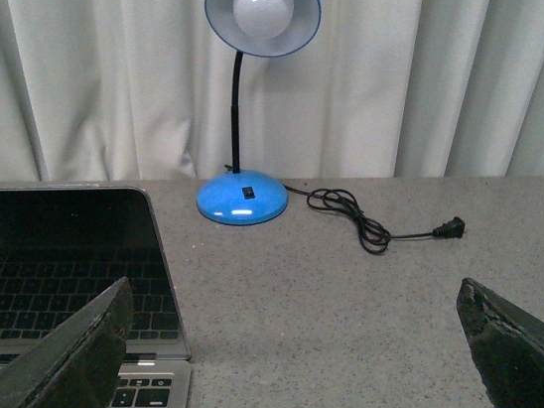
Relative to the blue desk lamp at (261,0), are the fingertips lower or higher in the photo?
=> lower
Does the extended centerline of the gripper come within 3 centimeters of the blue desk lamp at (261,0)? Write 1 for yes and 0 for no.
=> 0
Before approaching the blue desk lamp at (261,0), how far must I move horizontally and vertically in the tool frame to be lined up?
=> left by 0.3 centimeters, then up by 4.7 centimeters
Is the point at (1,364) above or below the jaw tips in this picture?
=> below
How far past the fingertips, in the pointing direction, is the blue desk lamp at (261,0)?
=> 33.6 centimeters
